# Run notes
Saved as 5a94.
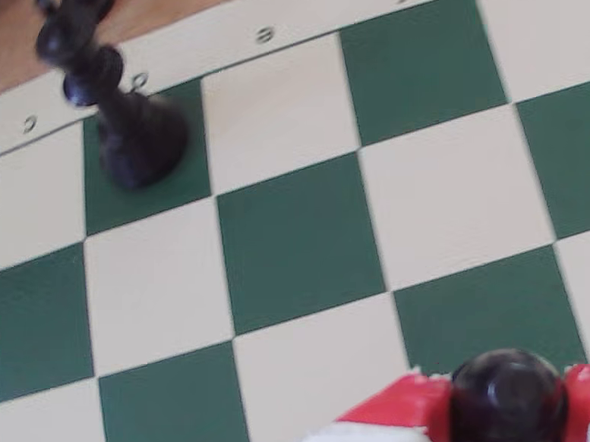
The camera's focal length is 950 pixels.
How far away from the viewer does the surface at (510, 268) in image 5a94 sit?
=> 19.8 cm
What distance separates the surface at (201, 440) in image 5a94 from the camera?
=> 20.3 cm
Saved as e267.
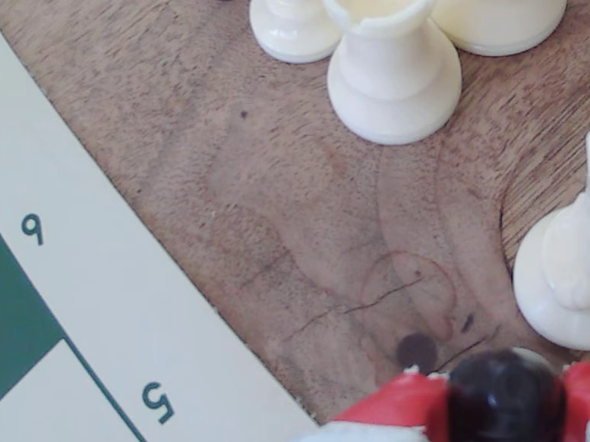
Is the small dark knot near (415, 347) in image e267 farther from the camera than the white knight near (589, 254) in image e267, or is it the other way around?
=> the small dark knot
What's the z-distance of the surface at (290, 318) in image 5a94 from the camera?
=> 20.9 cm
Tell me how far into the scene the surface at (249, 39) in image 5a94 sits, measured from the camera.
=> 24.5 cm
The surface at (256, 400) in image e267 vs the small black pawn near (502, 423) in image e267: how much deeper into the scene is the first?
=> 2.3 cm
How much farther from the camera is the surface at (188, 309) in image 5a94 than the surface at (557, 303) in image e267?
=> 9.0 cm
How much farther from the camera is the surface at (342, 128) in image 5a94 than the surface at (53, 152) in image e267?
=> 6.8 cm
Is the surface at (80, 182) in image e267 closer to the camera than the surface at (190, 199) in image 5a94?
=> yes
